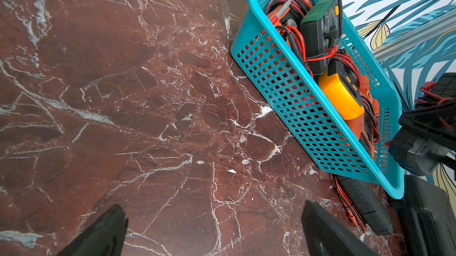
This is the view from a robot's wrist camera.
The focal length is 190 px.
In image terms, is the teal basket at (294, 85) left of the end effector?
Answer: No.
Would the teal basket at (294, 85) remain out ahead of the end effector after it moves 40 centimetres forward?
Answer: No.
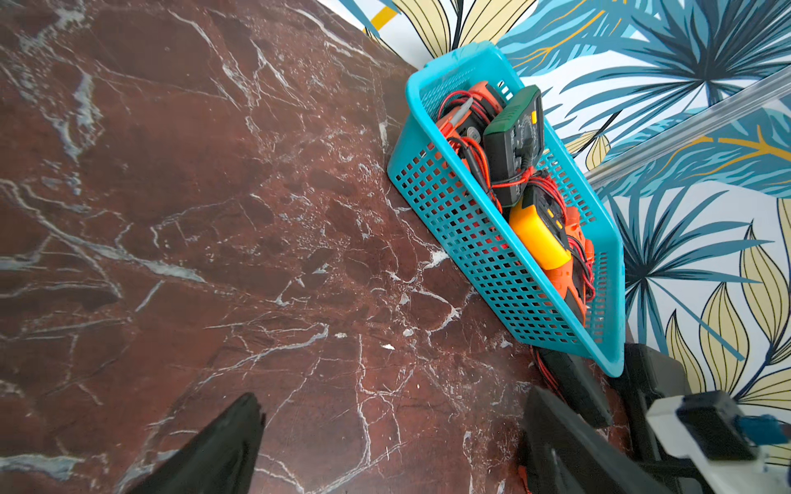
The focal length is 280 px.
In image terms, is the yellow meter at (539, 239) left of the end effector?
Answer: No.
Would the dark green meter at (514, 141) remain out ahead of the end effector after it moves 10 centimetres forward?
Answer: Yes.
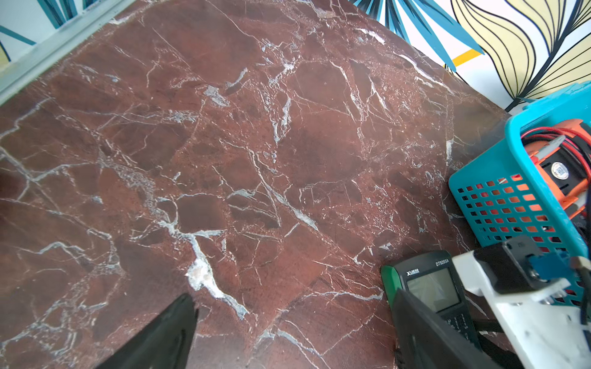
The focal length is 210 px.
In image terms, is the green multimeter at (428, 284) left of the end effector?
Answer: No.
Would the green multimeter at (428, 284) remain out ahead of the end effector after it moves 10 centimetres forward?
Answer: No.
